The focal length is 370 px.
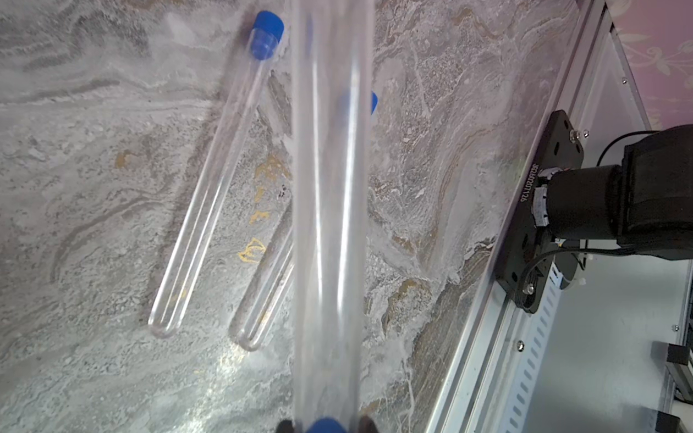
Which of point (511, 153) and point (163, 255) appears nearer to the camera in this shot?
point (163, 255)

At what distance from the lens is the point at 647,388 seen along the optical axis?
581 mm

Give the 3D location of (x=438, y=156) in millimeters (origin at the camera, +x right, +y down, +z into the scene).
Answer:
(71, -43, 296)

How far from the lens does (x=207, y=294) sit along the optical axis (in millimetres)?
183

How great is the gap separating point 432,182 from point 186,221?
0.185 metres

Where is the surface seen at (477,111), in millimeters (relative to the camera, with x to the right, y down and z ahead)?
(112, -85, 330)

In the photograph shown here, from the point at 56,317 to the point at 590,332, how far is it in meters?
0.529

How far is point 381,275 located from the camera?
256mm

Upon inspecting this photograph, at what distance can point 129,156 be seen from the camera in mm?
163

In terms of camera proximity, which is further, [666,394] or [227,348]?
[666,394]

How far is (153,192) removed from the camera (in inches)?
6.66

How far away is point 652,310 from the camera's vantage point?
1.980ft

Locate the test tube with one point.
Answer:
(329,188)

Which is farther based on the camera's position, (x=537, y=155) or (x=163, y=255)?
(x=537, y=155)

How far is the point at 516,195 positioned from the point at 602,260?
0.217m

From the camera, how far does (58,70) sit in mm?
148

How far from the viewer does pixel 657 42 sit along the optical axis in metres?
0.530

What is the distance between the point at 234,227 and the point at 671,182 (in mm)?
307
